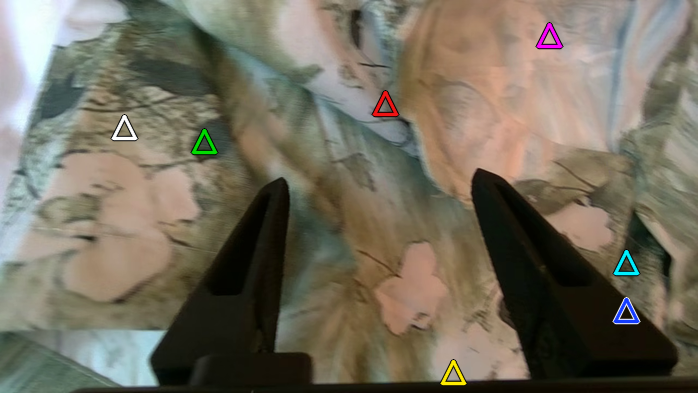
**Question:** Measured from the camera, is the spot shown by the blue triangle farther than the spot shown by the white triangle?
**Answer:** Nope

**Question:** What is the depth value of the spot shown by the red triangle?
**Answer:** About 0.16m

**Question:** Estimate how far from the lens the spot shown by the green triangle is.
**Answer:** About 0.13m

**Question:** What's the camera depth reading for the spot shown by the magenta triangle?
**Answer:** About 0.26m

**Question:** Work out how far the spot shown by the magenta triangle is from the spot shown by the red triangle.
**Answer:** About 0.18m

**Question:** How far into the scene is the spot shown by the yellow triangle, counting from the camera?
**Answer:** About 0.19m

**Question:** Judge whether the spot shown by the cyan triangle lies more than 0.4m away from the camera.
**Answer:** Nope

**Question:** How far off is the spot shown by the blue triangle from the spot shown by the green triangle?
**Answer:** About 0.14m

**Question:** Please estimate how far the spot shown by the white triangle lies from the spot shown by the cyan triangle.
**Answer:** About 0.28m

